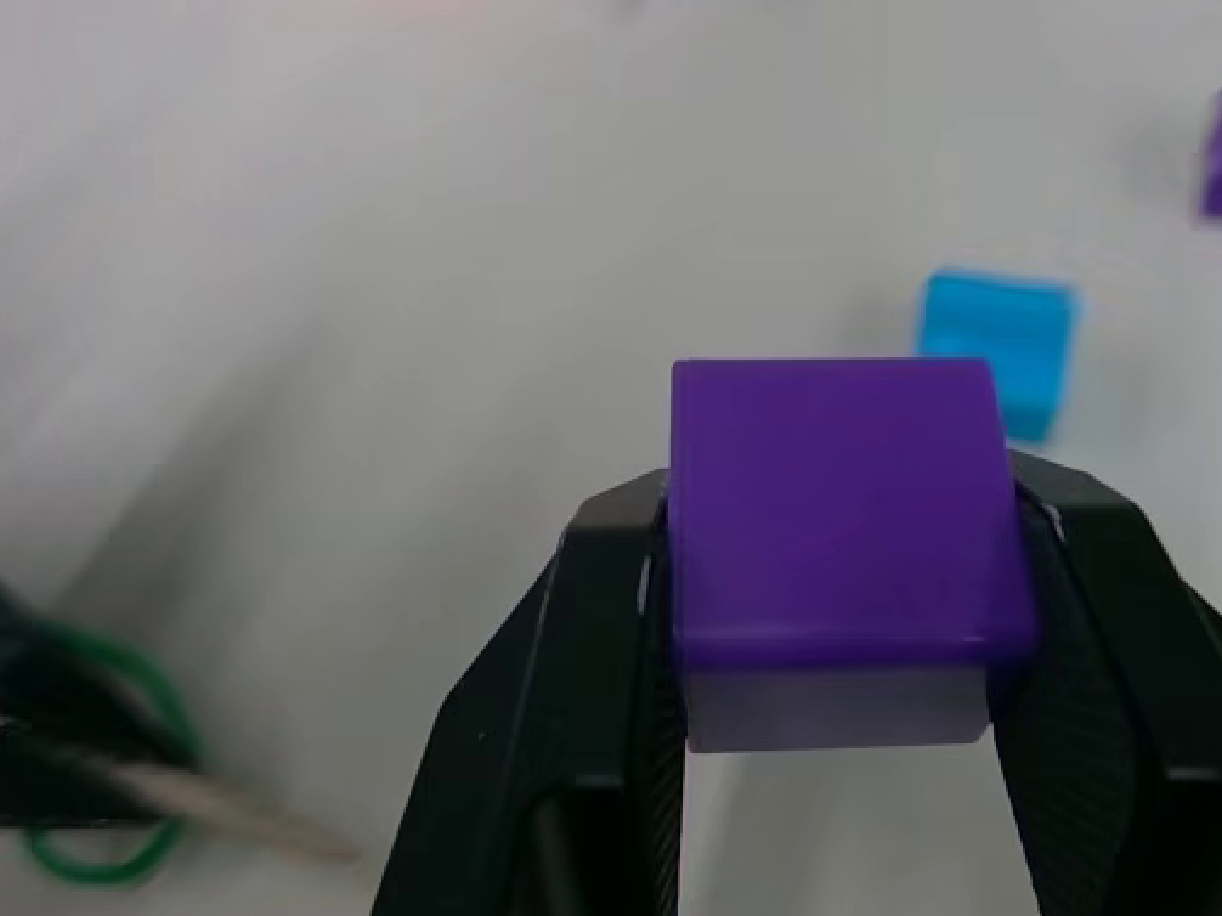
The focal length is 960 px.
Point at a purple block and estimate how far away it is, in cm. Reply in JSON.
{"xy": [839, 511], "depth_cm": 7.8}
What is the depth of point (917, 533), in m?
0.077
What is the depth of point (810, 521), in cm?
7.8
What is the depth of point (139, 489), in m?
0.225
